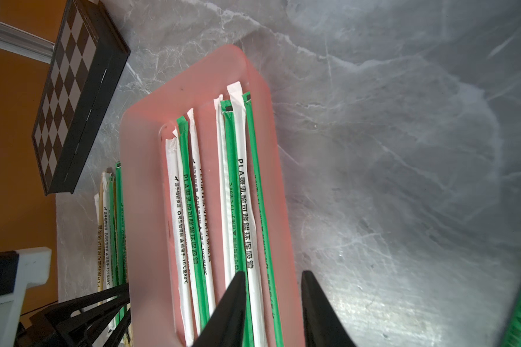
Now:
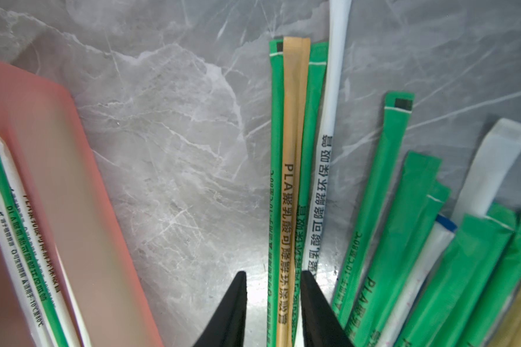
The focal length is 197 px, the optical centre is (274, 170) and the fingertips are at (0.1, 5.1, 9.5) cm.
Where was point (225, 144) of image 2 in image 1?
[464, 179]
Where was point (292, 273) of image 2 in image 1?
out of view
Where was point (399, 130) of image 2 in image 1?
out of view
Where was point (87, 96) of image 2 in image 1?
[285, 94]
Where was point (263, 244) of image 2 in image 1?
[493, 311]
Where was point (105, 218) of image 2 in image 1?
[277, 213]
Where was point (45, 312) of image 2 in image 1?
[195, 274]
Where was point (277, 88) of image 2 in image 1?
out of view
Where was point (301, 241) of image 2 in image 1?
out of view
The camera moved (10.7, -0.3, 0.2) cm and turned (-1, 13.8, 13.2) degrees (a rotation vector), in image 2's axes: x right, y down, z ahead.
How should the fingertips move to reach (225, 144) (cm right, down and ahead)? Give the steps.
Match in image 1: (464, 179)
Lens distortion: small
Without the rotation = (464, 179) rotated by (1, -13.8, -13.2) degrees = (386, 143)
Shift in x = 386 - 225 = 161 px
Pixels from centre = 386 - 274 = 112 px
Depth = (focal length × move right - pixels from centre × move ahead) / shift = (197 × 10.7 - 112 × 0.2) / 161 = (2107.9 - 22.4) / 161 = 2085.5 / 161 = 13.0 cm
Right of the camera = (x - centre x) × depth / focal length = (225 - 274) × 13.0 / 197 = -3.2 cm
Down from the camera = (y - centre y) × depth / focal length = (144 - 170) × 13.0 / 197 = -1.7 cm
From the fingertips = (right, down, depth) - fingertips = (-3.2, -1.7, 13.0) - (0.1, 5.1, 9.5) = (-3.3, -6.8, 3.5) cm
If I closed now, would that point be between the fingertips? no
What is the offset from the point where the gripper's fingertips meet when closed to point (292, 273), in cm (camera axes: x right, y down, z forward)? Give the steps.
Match in image 1: out of view, so can't triangulate
Estimated depth ≈ 12.2 cm
Right of the camera ≈ 1.1 cm
Down from the camera ≈ 6.0 cm
From the fingertips = (right, down, depth) - fingertips = (1.1, 6.0, 12.2) - (0.1, 5.1, 9.5) = (1.0, 0.9, 2.7) cm
If I closed now, would that point be between the fingertips? no
